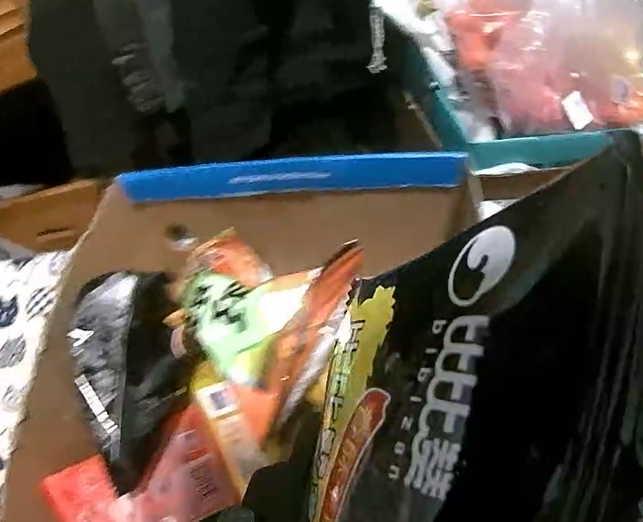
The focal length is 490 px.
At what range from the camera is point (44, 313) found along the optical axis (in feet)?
1.25

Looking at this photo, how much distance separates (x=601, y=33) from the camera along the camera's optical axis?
1.485 feet

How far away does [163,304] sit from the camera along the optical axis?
0.21 m

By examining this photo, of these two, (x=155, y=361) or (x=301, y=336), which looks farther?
(x=155, y=361)

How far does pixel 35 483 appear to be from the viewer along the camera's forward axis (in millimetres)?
197

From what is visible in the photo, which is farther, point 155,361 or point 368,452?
point 155,361

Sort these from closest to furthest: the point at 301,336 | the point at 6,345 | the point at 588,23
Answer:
the point at 301,336
the point at 6,345
the point at 588,23

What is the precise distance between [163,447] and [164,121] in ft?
1.57

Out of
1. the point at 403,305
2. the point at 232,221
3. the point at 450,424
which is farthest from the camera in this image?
the point at 232,221

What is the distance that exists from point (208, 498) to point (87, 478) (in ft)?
0.20

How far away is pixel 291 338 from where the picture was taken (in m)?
0.18

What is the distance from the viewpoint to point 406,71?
60.0 centimetres

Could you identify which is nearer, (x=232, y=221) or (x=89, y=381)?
(x=89, y=381)

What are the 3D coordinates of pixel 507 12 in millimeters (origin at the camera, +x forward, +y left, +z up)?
(526, -221, 317)

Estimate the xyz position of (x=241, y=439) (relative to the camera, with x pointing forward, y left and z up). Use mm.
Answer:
(227, 41, -86)

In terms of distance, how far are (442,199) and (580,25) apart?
0.34m

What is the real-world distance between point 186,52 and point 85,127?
185 mm

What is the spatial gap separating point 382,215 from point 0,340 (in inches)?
14.07

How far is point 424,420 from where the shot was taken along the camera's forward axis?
61 mm

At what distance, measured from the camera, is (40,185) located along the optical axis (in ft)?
2.65

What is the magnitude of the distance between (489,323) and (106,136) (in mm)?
621

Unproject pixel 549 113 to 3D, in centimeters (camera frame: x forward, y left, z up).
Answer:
(47.7, -24.4, 16.6)

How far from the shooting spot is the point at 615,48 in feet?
1.53
